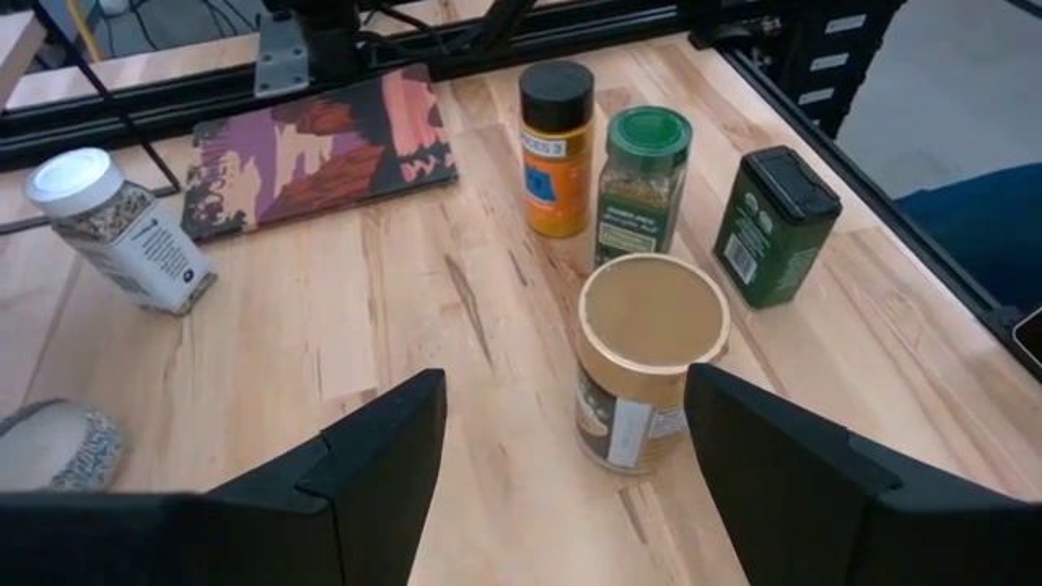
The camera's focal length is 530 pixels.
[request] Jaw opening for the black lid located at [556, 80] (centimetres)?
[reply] 4.0 centimetres
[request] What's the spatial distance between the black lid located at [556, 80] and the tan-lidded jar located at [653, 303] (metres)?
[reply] 0.161 metres
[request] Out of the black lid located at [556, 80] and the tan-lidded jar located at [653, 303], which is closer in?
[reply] the tan-lidded jar
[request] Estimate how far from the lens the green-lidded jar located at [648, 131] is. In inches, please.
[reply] 10.9 inches
